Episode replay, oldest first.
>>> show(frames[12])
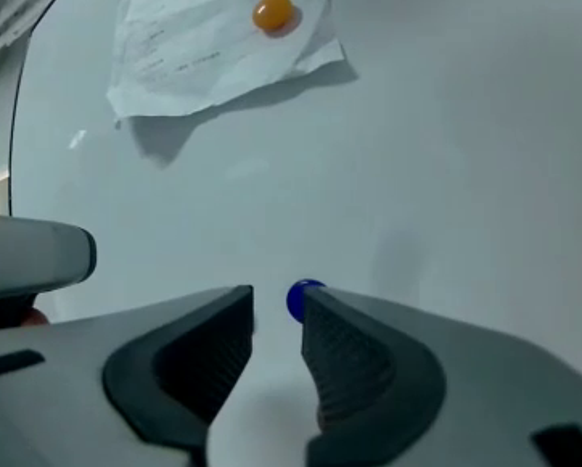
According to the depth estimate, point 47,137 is 0.241 meters from the camera.
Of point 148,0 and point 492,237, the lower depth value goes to point 492,237.
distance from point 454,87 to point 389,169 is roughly 0.062 meters
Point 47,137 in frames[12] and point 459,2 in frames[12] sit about 0.496 meters from each other.
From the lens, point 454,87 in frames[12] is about 0.108 meters away.
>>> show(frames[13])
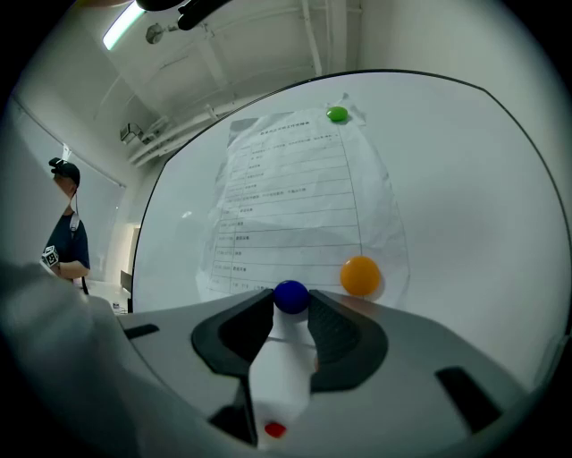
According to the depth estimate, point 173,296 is 0.168 meters from the camera.
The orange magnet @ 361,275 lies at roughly 0.088 meters from the camera.
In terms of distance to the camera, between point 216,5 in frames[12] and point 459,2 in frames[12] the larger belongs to point 216,5 in frames[12].
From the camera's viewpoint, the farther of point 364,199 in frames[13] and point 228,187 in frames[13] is point 228,187 in frames[13].
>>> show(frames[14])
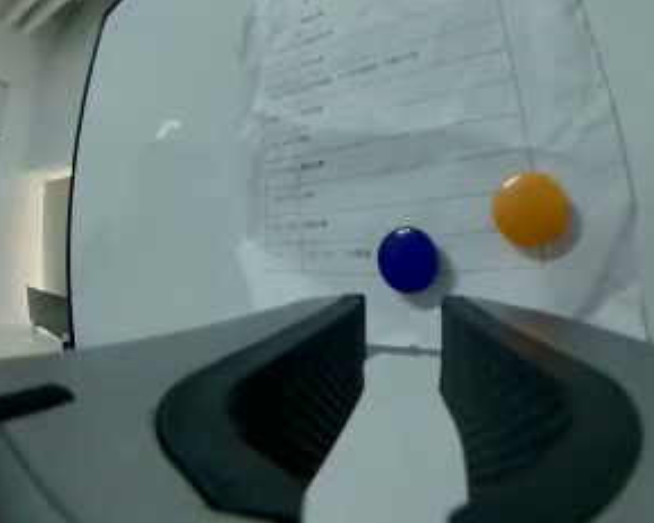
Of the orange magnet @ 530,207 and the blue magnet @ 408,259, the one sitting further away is the blue magnet.
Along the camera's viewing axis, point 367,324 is 0.175 meters out.
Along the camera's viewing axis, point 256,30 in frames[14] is 0.202 meters out.
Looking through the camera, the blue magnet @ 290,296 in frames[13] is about 0.108 meters away.
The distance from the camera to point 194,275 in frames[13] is 0.160 meters.
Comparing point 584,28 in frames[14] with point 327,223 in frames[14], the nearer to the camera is point 584,28 in frames[14].
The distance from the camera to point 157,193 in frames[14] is 0.308 meters.
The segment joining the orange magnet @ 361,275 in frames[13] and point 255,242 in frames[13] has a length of 0.100 meters.
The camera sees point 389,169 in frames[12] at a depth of 0.129 meters.
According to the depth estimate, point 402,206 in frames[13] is 0.097 meters from the camera.
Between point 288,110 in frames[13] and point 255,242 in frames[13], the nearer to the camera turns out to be point 255,242 in frames[13].
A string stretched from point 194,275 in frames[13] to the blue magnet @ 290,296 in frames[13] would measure 0.143 meters.
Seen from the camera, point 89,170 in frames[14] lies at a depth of 0.448 meters.
